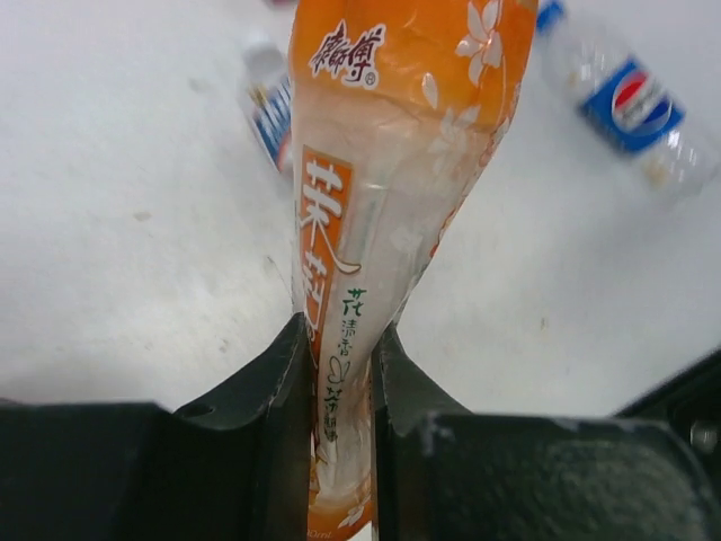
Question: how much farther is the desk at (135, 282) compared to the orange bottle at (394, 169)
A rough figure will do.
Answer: About 28 cm further away.

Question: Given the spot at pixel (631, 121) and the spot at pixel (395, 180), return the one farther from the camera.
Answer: The spot at pixel (631, 121) sits farther back.

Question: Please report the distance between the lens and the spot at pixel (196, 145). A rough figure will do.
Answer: Depth: 39 cm.

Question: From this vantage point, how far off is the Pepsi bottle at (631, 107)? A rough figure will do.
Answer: Around 42 cm.

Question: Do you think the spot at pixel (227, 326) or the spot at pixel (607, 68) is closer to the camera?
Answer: The spot at pixel (227, 326) is in front.

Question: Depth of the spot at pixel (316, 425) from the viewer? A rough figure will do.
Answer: Close to 12 cm.

